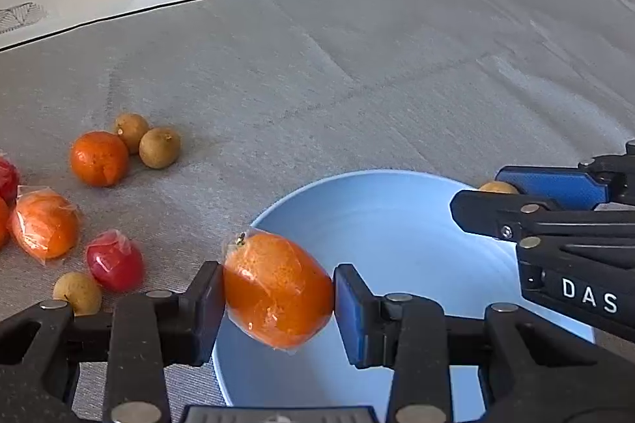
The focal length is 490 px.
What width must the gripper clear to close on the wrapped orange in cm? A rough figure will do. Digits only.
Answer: 4
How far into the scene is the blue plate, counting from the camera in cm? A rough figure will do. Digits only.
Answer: 28
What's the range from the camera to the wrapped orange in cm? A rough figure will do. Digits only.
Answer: 14
